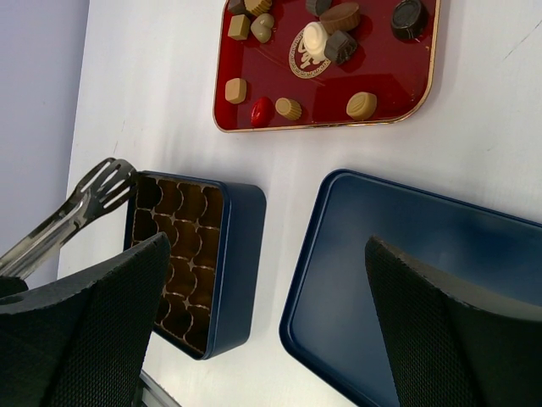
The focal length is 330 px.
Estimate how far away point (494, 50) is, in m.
0.23
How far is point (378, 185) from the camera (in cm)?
28.1
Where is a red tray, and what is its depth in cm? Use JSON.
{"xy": [390, 68], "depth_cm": 27.7}
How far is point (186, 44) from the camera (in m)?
0.46
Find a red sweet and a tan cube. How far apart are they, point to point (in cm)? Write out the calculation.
Red sweet: at (262, 110), depth ≈ 35.0 cm
Tan cube: at (240, 25), depth ≈ 36.5 cm
Offset across the image ≈ 10.3 cm
Depth offset = 36.5 − 35.0 = 1.5 cm
Total distance = √(offset across the image² + depth offset²) = √(10.3² + 1.5²) = 10.4 cm
